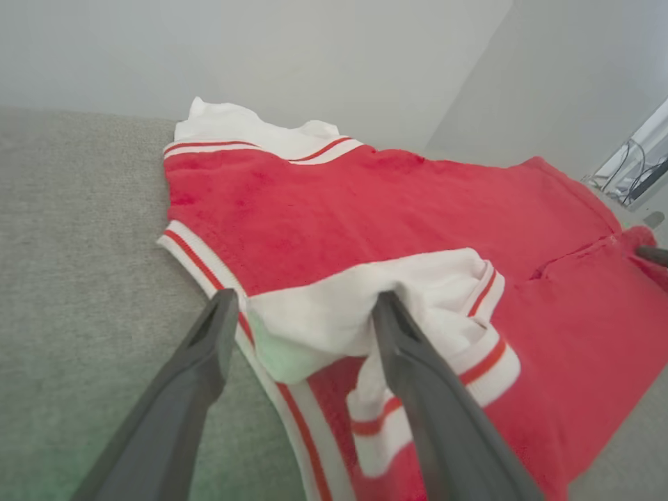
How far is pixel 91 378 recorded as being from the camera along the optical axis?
0.10m

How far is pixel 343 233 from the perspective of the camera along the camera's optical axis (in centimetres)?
19.6

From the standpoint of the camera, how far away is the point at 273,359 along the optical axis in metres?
0.12

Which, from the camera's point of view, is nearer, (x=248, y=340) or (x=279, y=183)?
(x=248, y=340)

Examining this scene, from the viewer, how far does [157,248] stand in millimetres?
150

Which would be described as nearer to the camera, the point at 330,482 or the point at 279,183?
the point at 330,482

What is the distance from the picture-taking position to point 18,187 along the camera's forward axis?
0.484 ft

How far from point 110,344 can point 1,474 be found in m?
0.04

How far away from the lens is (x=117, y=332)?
4.62 inches

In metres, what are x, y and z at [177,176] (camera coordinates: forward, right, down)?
(0.183, -0.088, -0.042)

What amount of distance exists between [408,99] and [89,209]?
0.52m

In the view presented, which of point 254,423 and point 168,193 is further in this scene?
point 168,193

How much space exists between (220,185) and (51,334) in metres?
0.11

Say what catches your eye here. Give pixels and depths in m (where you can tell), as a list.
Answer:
- pale wall [213,49]: 0.374 m
- white armhole cloth [324,321]
- garment [387,209]: 0.238 m

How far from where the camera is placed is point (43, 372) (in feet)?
0.33

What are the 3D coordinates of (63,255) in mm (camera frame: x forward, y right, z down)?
(131, -112, 2)

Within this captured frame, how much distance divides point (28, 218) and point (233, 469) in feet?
0.45

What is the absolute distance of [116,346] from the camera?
11.4 cm
